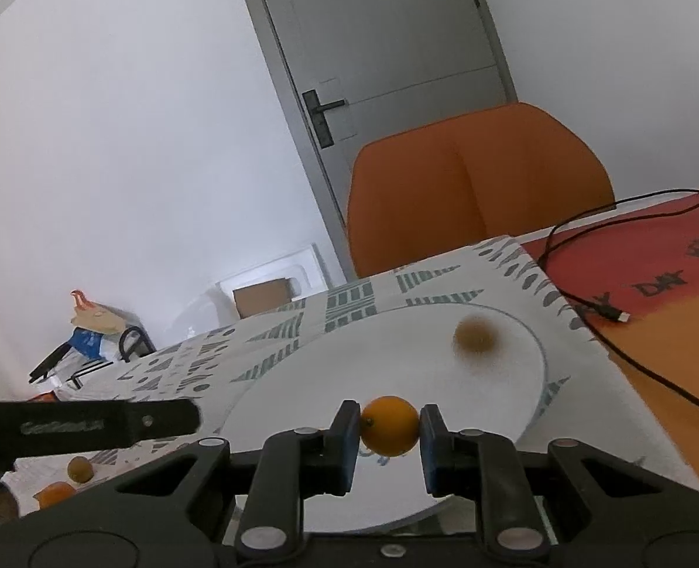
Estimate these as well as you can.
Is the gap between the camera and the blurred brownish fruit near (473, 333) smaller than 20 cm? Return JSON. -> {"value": false}
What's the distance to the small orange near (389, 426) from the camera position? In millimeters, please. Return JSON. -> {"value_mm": 123}
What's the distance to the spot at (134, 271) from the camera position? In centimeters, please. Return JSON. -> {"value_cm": 186.2}
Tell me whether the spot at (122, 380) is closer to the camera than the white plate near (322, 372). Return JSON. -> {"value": false}
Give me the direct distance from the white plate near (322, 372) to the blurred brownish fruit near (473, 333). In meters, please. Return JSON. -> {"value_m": 0.118}
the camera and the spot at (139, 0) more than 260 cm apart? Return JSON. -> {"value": false}
